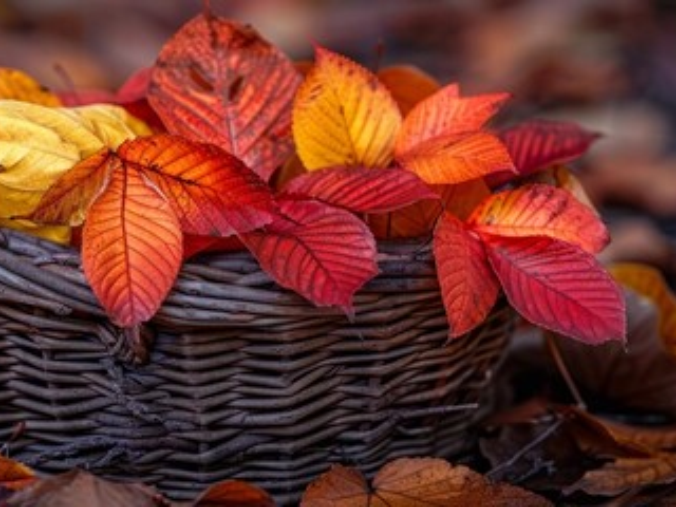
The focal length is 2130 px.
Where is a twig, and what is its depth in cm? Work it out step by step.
Position in the image: (562, 370)
Edge pixels: (546, 334), (584, 408)
Size in the image = sqrt((584 - 546)^2 + (408 - 334)^2) = 83 px
Real size: about 3.7 cm
Depth = focal length * real size / size in the image = 2130 * 3.7 / 83 = 95.0 cm
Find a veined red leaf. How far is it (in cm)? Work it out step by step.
Position in the image: (227, 91)
Edge pixels: (172, 39), (290, 153)
Size in the image = sqrt((290 - 172)^2 + (153 - 39)^2) = 164 px
Real size: about 6.8 cm
Depth = focal length * real size / size in the image = 2130 * 6.8 / 164 = 88.3 cm
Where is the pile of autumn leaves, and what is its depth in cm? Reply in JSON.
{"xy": [224, 172], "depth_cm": 82.8}
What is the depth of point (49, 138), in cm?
85.2
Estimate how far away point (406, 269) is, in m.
0.84
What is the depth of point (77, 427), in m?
0.88
